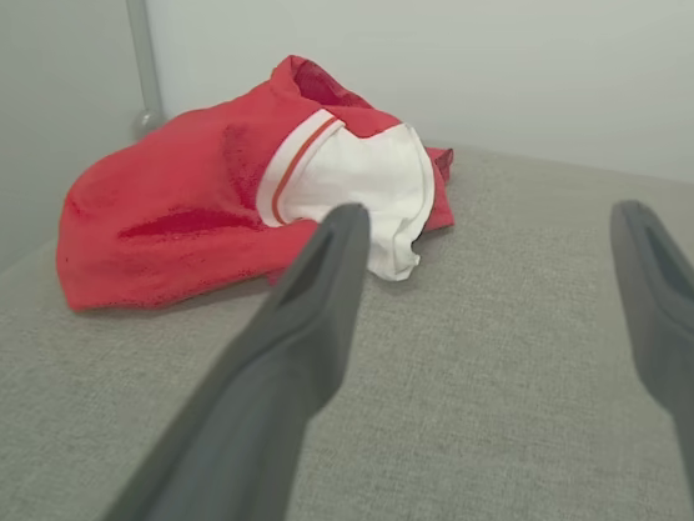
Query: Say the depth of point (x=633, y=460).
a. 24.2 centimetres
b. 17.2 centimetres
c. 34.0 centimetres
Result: a
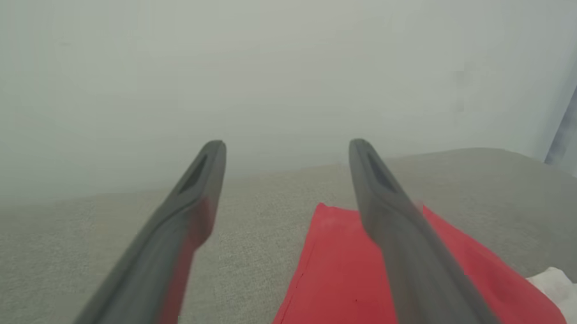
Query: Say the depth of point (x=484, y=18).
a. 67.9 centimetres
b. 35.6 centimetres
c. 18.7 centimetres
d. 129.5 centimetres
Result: a
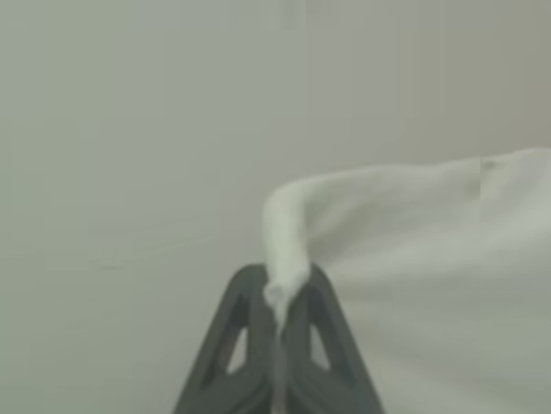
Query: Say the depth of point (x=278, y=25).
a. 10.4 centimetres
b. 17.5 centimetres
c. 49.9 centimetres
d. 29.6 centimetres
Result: d
